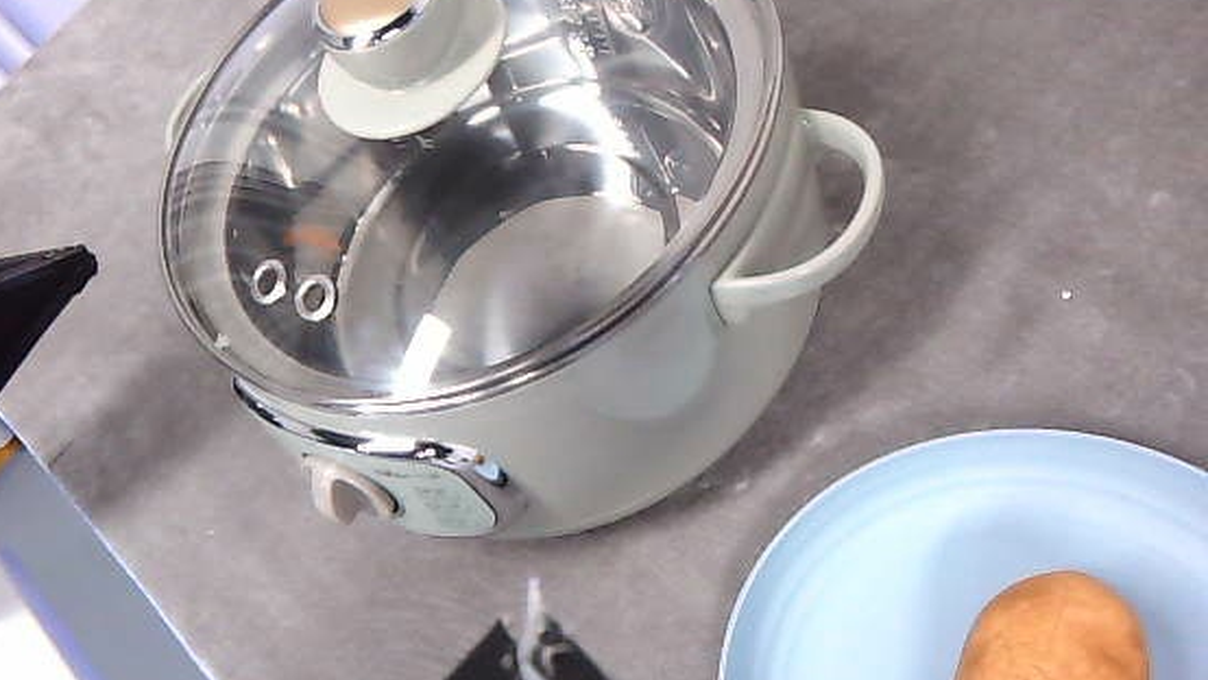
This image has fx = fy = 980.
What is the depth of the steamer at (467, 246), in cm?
33.6
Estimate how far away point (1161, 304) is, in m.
0.376
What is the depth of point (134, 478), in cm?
51.6
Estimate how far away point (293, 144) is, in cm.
41.6
